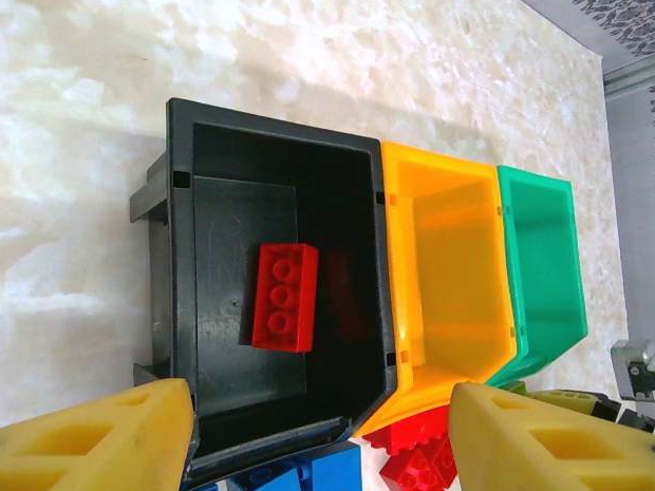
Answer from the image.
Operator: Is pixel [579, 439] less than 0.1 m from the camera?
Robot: Yes.
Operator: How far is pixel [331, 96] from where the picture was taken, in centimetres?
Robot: 32.6 cm.
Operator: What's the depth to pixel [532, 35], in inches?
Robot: 21.5 in.
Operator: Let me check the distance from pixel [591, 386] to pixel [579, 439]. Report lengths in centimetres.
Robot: 57.6 cm.
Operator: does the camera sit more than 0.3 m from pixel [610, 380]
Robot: Yes.
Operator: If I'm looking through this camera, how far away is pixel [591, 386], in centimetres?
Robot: 54.0 cm.
